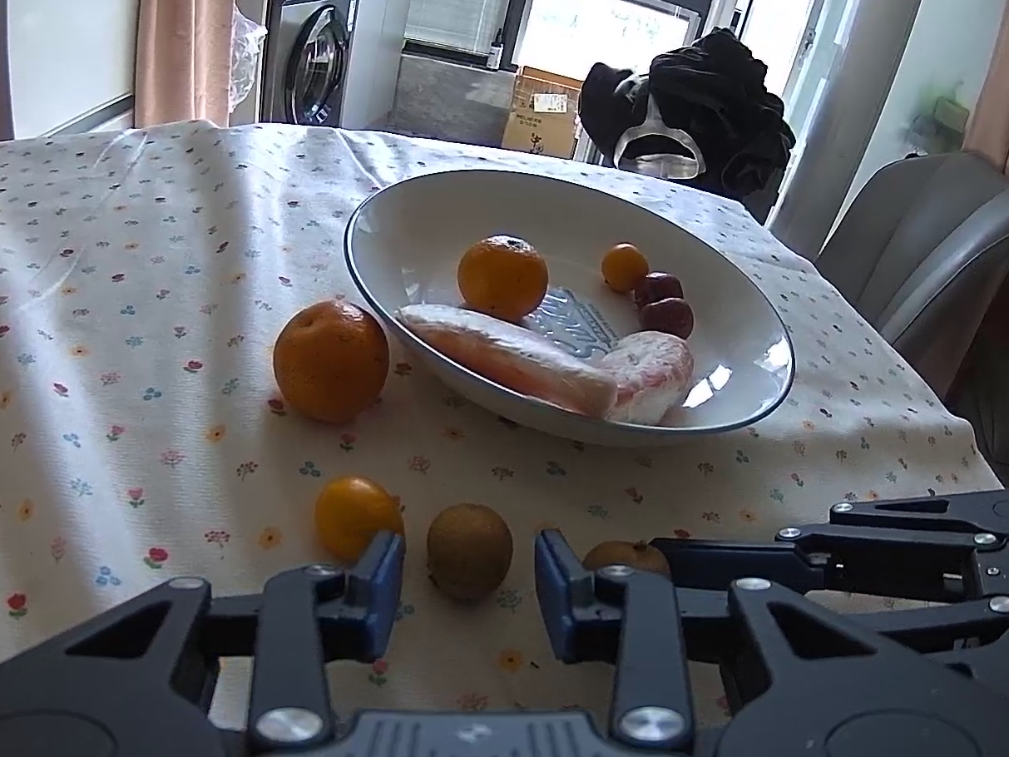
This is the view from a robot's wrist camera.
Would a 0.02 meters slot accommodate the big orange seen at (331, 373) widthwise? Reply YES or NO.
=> NO
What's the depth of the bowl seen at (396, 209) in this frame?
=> 28.5 centimeters or so.
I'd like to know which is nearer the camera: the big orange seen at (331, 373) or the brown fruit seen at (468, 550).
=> The brown fruit, by the look of it.
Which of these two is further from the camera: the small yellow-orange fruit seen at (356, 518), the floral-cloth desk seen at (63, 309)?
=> The floral-cloth desk sits farther back.
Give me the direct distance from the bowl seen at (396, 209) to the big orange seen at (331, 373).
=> That's roughly 11.8 centimeters.
